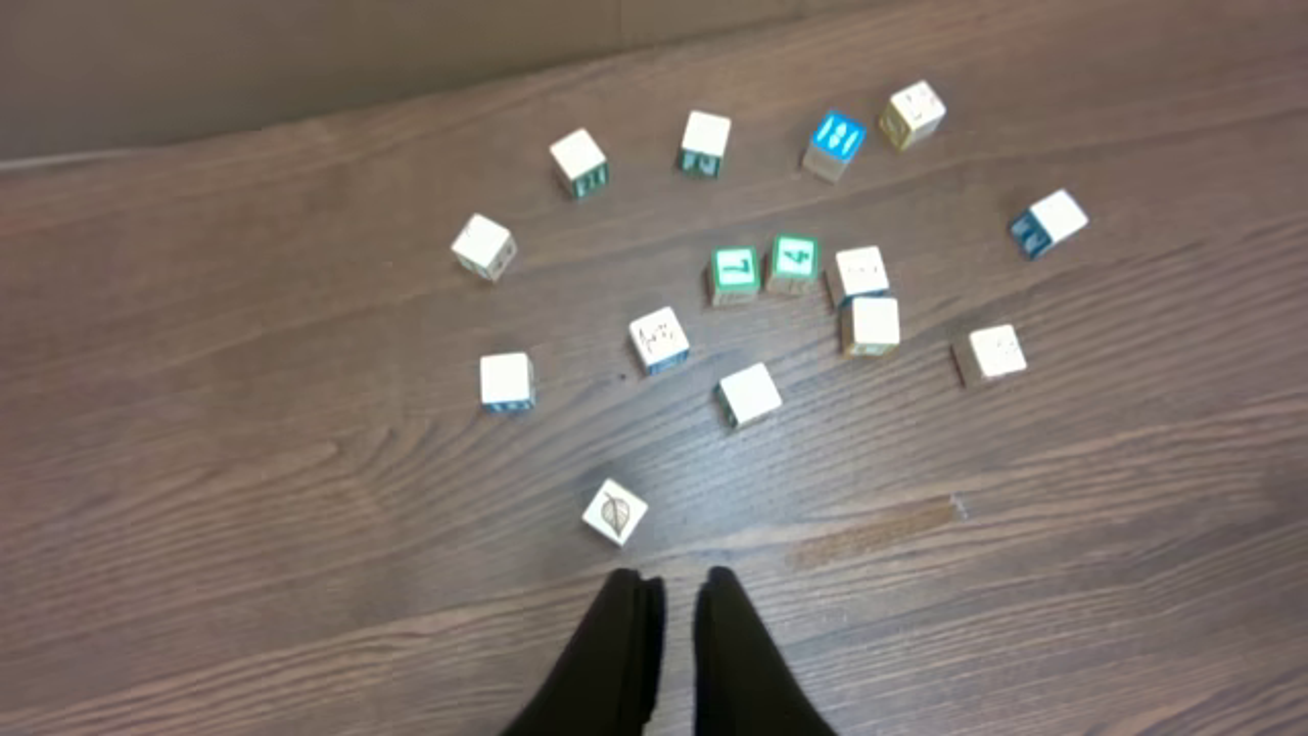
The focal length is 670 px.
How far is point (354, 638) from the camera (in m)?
0.411
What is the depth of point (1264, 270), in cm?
48.1
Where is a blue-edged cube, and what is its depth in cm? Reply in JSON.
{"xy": [838, 140], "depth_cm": 47.0}
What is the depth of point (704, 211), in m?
0.489
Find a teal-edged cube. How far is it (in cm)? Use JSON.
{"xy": [732, 268], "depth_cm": 44.3}
